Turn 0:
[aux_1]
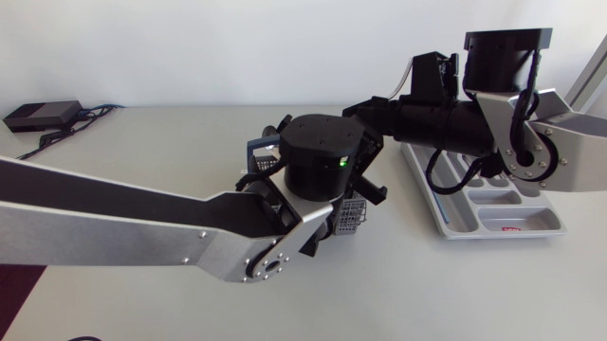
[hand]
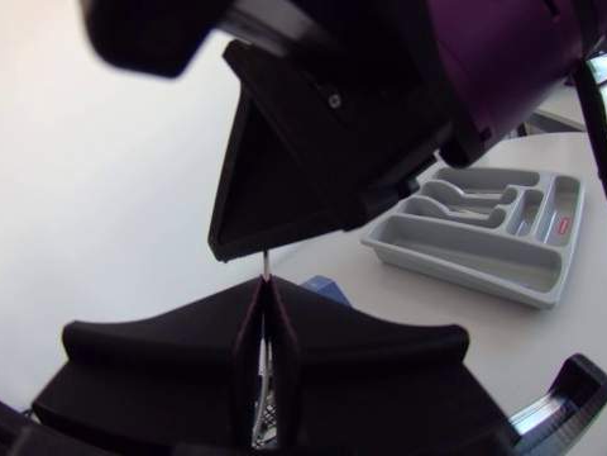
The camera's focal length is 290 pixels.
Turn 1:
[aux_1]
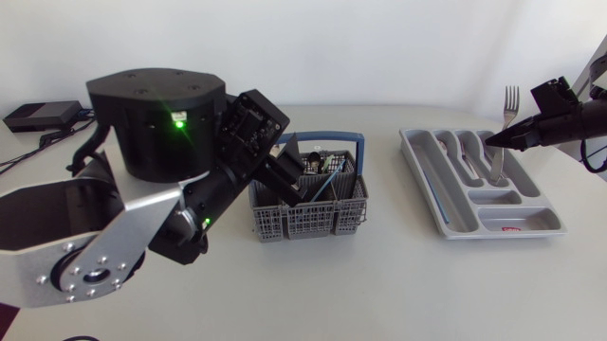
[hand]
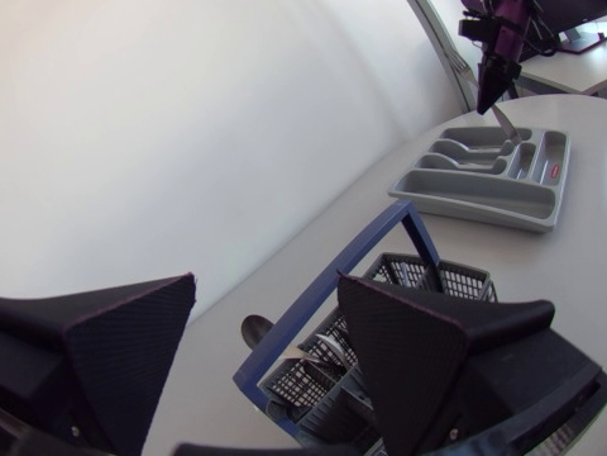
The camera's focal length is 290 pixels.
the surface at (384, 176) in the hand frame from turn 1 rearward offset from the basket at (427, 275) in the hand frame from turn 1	0.50 m
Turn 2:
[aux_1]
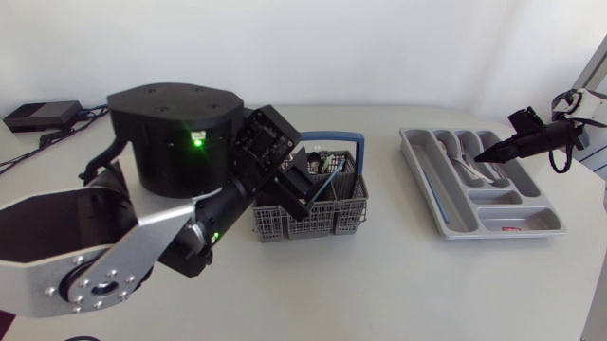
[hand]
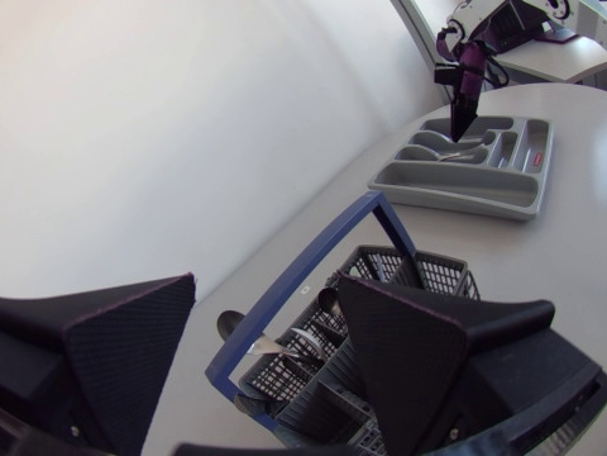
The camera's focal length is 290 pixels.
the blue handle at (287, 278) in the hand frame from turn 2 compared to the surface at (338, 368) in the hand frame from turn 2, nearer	The blue handle at (287, 278) in the hand frame from turn 2
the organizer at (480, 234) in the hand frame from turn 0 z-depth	0.37 m
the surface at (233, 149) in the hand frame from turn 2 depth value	0.70 m
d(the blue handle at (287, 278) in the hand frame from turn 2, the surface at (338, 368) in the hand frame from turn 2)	0.11 m
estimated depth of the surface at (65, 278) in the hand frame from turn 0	0.50 m
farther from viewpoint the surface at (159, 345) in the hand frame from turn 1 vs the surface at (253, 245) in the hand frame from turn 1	The surface at (253, 245) in the hand frame from turn 1
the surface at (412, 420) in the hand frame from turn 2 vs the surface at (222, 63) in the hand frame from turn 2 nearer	The surface at (412, 420) in the hand frame from turn 2
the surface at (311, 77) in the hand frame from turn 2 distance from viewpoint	0.78 m
